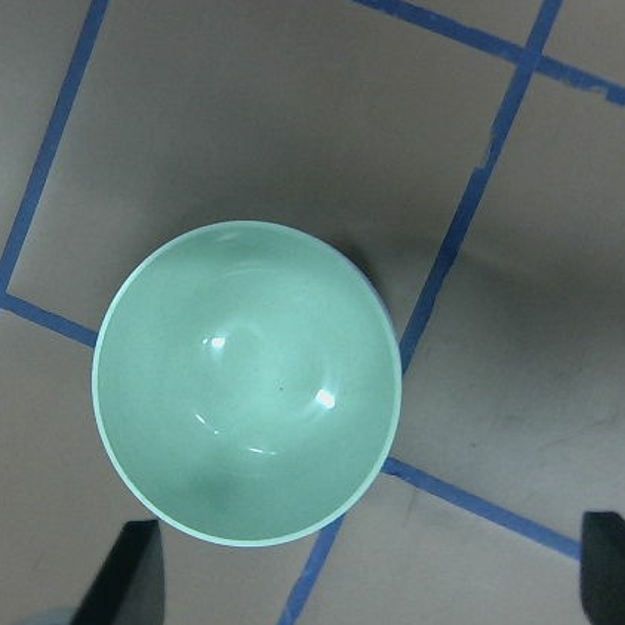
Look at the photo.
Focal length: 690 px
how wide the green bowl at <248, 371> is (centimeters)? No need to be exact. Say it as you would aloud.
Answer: fifteen centimetres
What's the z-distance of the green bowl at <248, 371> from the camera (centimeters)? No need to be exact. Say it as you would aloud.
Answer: thirty-nine centimetres
